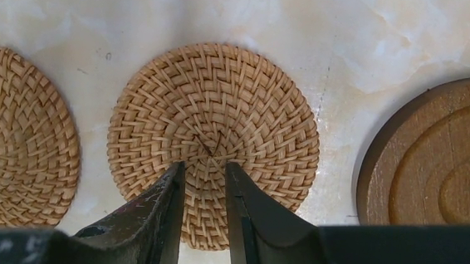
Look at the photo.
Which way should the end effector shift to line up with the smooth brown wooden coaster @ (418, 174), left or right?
Right.
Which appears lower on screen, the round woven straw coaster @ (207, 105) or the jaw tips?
The jaw tips.
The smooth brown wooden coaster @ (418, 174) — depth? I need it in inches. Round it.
About 6 inches.
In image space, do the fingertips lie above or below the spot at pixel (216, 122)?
Below.
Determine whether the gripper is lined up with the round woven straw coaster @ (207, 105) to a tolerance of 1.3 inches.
Yep.
